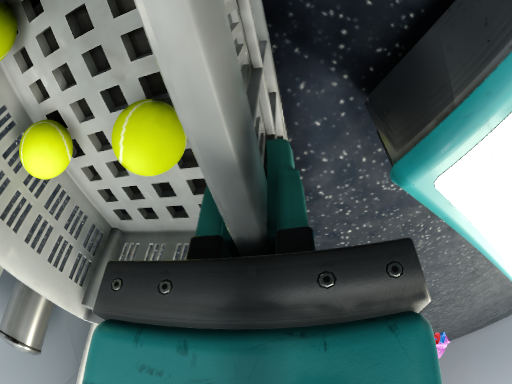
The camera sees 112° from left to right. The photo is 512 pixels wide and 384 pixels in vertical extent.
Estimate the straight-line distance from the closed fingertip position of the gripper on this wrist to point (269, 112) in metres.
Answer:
0.036

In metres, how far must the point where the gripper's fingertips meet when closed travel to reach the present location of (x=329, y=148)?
0.181

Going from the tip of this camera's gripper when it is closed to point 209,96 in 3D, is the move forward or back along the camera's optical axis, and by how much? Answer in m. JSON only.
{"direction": "back", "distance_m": 0.086}

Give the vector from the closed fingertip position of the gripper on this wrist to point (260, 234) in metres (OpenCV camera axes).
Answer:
(-0.001, 0.023, -0.054)

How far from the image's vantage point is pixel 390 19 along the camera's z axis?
0.569ft

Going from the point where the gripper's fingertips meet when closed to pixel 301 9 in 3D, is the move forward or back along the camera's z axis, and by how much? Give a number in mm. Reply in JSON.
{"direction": "forward", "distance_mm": 49}

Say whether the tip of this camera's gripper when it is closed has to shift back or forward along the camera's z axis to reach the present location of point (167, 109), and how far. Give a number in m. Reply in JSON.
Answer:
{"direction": "forward", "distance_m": 0.059}

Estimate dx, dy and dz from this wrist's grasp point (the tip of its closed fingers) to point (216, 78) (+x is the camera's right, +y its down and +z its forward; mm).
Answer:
(-10, -10, -87)

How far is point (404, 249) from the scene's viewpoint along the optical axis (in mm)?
60

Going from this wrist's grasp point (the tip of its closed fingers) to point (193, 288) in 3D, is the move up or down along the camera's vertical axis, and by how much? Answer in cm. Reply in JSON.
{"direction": "down", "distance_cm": 3.6}

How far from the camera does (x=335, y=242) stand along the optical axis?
42.9cm

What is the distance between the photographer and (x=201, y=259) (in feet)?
0.235

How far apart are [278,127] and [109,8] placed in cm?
17.8

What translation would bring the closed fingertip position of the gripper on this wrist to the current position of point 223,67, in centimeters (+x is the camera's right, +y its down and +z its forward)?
(-0.9, -1.5, -8.2)

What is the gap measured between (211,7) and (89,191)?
14.24 inches

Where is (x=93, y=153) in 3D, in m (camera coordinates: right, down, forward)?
(-0.193, -0.046, 0.267)

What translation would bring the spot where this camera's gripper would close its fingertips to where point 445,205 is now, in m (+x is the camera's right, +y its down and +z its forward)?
(0.121, 0.019, 0.008)

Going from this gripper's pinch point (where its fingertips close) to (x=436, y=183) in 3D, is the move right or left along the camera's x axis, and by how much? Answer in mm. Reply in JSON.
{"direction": "right", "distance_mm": 101}

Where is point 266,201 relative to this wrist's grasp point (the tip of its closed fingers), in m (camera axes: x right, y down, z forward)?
(0.001, 0.013, -0.040)
